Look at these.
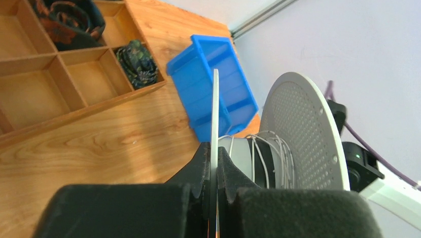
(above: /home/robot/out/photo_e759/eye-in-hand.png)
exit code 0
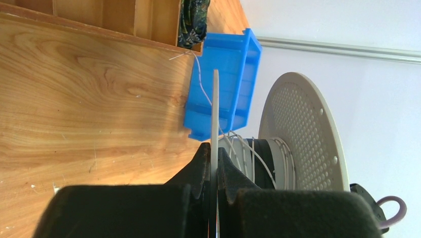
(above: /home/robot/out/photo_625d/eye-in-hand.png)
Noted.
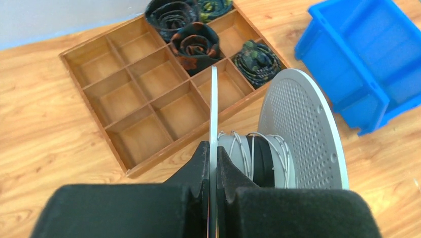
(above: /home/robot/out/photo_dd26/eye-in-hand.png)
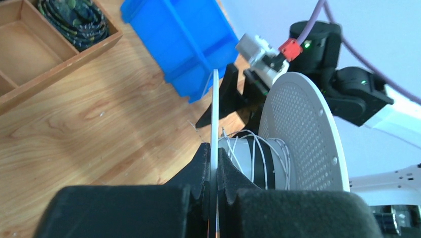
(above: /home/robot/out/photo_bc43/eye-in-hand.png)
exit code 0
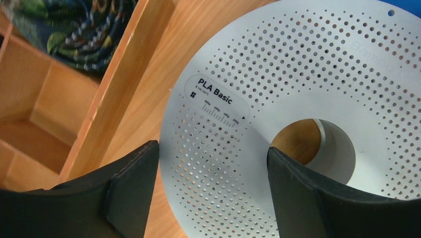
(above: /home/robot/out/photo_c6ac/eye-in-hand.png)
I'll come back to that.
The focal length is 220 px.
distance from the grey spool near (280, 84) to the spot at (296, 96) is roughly 1.2cm
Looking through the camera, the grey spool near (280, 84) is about 13.4cm away.
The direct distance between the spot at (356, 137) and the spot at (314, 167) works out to 5.4cm.
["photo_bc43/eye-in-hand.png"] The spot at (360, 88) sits 29.7cm from the camera.
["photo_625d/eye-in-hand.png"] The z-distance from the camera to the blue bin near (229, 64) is 44.0cm.
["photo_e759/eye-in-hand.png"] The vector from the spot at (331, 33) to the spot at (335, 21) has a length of 3.8cm.
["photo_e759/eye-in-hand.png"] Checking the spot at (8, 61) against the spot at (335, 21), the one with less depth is the spot at (8, 61).
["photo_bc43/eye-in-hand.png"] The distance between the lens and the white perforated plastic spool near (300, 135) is 14.6cm.
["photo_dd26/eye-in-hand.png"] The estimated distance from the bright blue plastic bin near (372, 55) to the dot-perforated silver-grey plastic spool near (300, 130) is 44.1cm.
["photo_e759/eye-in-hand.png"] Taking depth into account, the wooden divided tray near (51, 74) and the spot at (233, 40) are 73.3cm apart.
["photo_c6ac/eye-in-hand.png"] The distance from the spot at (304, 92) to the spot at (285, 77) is 1.5cm.
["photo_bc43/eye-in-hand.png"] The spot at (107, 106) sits 35.8cm from the camera.
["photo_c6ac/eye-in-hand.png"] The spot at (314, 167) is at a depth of 17.8cm.
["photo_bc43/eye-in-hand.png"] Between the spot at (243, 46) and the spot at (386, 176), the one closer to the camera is the spot at (243, 46).
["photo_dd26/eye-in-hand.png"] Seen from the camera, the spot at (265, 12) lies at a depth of 51.4cm.
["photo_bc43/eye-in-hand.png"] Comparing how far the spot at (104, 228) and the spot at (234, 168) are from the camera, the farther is the spot at (234, 168).
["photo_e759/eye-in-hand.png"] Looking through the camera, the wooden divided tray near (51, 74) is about 32.8cm away.
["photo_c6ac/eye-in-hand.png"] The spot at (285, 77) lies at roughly 13.3cm from the camera.
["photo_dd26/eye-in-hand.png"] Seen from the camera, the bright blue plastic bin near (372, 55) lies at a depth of 45.4cm.
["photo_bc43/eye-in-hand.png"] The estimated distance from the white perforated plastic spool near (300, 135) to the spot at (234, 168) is 7.0cm.
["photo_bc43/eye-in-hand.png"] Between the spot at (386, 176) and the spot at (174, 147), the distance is 42.8cm.
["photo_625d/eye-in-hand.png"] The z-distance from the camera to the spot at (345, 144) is 76.7cm.
